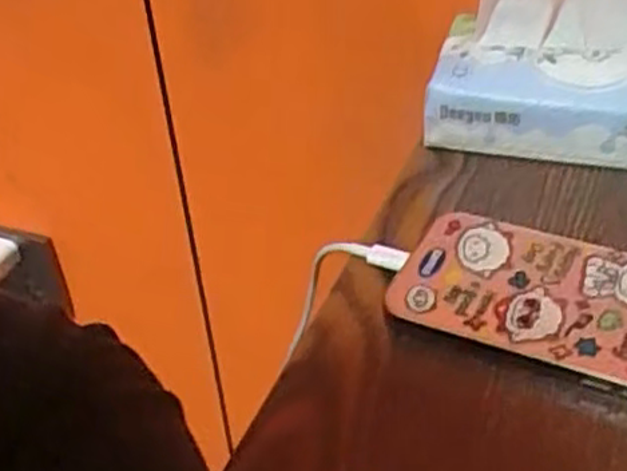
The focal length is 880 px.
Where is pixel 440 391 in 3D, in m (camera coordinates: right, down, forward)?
(0.046, 0.056, 0.317)

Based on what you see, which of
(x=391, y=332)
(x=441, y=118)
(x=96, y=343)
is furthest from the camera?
(x=441, y=118)

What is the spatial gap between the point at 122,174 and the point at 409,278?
434 mm

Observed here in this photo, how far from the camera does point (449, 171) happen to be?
1.315ft

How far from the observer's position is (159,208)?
73.4cm

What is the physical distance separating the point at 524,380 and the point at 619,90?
0.15m

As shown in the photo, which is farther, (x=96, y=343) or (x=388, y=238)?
(x=388, y=238)

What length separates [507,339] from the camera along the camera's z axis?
320mm

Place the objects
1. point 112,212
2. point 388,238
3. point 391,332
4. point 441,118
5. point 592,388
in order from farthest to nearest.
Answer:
point 112,212
point 441,118
point 388,238
point 391,332
point 592,388

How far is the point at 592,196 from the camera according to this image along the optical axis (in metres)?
0.39

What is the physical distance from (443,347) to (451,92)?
0.14m

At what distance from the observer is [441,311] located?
13.11 inches

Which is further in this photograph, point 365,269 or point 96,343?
point 365,269

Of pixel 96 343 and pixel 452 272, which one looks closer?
pixel 96 343

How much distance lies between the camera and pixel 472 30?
1.334 ft

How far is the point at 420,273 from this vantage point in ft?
1.14

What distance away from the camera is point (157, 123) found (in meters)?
0.71

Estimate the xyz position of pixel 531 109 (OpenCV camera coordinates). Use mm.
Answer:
(99, -57, 393)

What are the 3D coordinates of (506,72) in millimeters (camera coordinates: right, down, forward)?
(88, -74, 397)

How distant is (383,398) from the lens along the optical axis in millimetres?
320

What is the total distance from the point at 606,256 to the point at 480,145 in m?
0.10

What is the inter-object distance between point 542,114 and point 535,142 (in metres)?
0.01

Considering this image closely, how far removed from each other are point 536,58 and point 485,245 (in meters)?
0.10
